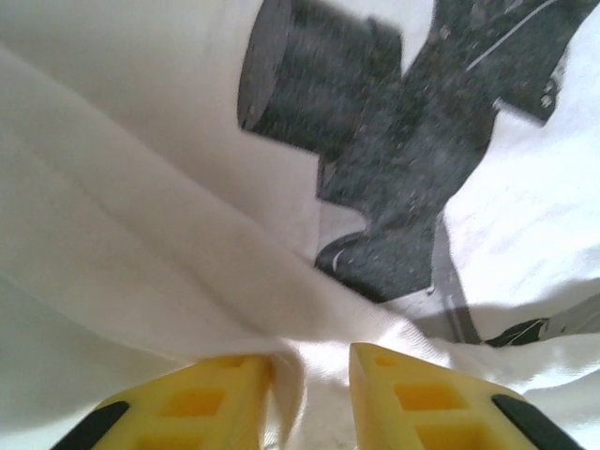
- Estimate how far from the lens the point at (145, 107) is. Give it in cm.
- That's 8.4 cm.
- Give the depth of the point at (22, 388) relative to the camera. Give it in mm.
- Approximately 88 mm.
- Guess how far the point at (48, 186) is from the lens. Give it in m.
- About 0.081 m.
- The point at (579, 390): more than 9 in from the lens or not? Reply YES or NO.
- NO
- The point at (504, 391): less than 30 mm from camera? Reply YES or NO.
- NO
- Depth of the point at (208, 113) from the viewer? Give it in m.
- The depth is 0.088 m.
